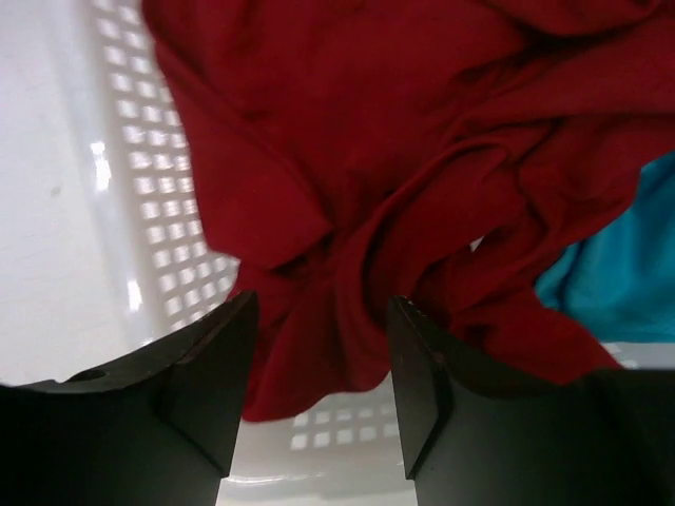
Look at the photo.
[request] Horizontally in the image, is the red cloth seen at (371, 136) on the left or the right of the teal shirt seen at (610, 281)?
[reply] left
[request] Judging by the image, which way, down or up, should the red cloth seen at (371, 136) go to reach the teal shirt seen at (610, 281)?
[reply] down
